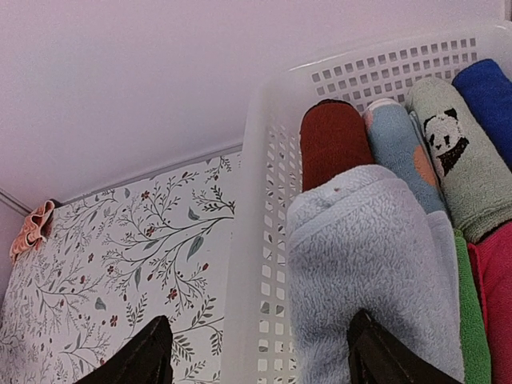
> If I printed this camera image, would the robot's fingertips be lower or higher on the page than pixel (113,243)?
Lower.
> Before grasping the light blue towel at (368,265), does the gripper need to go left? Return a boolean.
False
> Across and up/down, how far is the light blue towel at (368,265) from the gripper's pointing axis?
4.0 cm right, 2.2 cm up.
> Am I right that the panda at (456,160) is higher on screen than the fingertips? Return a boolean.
True.
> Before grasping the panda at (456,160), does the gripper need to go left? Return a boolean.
False
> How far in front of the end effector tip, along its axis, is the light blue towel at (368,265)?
Around 1.0 cm.
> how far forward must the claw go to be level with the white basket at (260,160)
Around 10.9 cm.
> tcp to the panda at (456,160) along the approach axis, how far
Around 8.3 cm.
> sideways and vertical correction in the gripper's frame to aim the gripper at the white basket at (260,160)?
0.1 cm right, 2.8 cm up.
